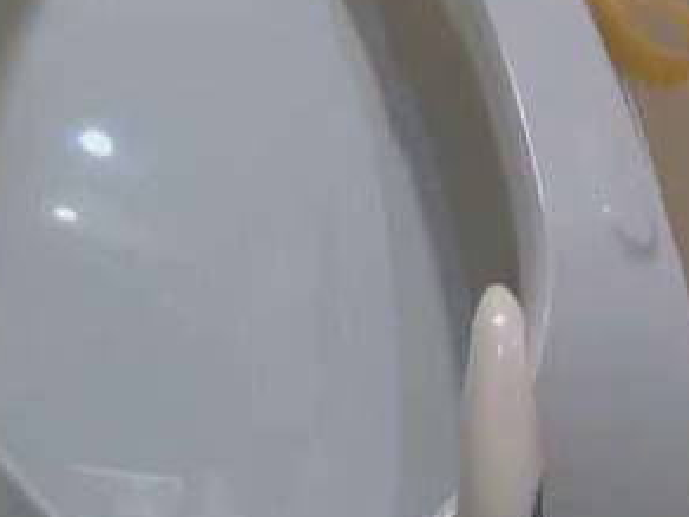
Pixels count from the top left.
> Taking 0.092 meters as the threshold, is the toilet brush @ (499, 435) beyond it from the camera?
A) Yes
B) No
A
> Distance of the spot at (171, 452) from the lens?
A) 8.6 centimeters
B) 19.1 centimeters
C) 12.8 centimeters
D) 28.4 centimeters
D
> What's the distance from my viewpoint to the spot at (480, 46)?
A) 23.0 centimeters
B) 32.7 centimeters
B
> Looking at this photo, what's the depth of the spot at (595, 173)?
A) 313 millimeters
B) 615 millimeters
A
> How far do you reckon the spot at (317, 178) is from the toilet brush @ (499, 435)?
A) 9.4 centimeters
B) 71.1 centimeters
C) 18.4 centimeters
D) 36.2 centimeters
C
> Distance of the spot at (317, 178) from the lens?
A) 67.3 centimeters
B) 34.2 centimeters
B
